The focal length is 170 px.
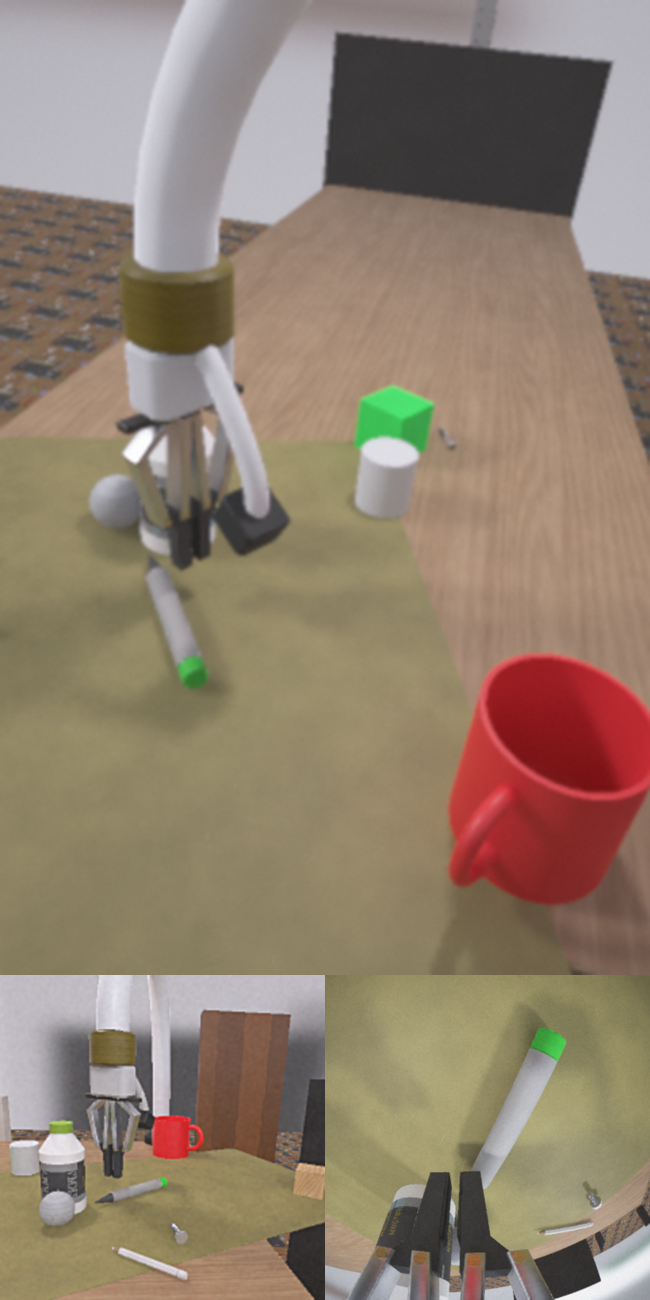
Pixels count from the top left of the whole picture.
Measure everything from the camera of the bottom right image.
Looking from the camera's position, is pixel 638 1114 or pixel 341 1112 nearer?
pixel 341 1112

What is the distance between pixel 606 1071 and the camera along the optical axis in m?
0.097

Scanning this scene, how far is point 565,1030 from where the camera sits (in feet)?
0.274

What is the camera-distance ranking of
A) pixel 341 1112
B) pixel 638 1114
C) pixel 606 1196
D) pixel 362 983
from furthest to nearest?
pixel 606 1196 > pixel 638 1114 > pixel 341 1112 > pixel 362 983

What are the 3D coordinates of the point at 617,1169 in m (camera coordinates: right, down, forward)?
(0.140, 0.033, 0.148)

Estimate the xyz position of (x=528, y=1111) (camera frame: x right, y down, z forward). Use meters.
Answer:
(0.022, -0.014, 0.092)

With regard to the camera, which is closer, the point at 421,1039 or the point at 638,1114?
the point at 421,1039

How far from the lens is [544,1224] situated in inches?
7.13

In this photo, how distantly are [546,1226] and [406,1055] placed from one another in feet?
0.716

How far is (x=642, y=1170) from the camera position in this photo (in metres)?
0.159

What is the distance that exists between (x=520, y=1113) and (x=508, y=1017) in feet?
0.178

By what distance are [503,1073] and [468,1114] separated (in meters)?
0.033

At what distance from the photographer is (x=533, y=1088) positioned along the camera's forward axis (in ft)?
0.277

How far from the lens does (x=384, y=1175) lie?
4.99 inches

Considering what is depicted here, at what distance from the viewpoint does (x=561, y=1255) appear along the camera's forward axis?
126.2cm

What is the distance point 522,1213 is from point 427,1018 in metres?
0.181

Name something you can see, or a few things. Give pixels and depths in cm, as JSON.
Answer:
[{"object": "pencil", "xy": [565, 1228], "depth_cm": 18.6}, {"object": "marker", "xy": [520, 1102], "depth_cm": 8.8}, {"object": "bolt", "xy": [595, 1202], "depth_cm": 15.5}]

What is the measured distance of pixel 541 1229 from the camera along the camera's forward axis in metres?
0.187
